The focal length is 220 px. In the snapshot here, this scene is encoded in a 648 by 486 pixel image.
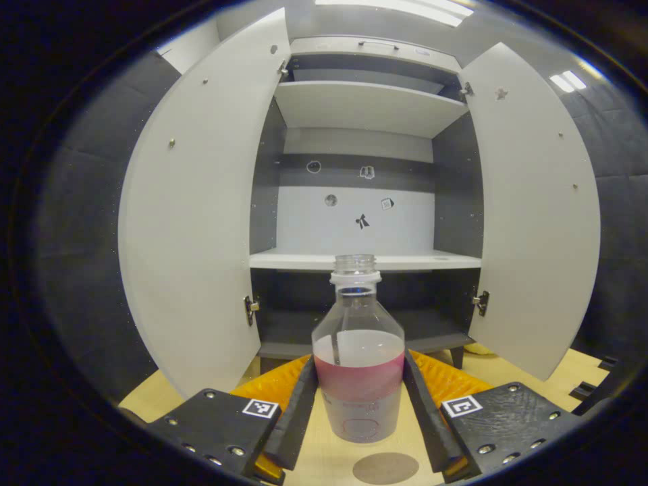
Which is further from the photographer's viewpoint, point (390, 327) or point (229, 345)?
point (229, 345)

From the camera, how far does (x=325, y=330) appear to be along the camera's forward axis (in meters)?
0.116

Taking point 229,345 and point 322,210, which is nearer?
point 229,345

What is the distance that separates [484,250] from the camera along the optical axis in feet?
1.247

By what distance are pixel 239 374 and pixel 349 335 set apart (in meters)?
0.308

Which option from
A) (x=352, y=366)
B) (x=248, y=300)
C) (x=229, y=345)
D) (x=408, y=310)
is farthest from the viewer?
(x=408, y=310)

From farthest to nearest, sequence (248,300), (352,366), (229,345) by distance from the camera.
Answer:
(248,300) > (229,345) > (352,366)

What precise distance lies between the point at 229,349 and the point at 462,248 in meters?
0.587

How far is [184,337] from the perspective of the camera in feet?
0.586

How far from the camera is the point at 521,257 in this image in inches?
10.45

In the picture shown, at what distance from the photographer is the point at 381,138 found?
66.0cm

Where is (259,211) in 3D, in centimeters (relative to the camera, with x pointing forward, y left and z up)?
(47.5, 14.9, 8.1)

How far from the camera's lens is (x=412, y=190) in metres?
0.678

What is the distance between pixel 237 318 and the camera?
32.0cm

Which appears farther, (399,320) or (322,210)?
(322,210)

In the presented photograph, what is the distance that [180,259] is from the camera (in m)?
0.197

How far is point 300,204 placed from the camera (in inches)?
26.46

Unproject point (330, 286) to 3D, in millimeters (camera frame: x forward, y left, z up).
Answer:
(629, -17, -147)

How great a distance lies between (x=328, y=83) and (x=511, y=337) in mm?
765

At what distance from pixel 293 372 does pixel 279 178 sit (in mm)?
651

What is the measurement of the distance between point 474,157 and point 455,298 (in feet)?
1.410

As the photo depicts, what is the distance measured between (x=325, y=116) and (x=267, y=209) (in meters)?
0.384

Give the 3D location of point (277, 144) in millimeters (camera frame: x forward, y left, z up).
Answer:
(578, 148, 335)
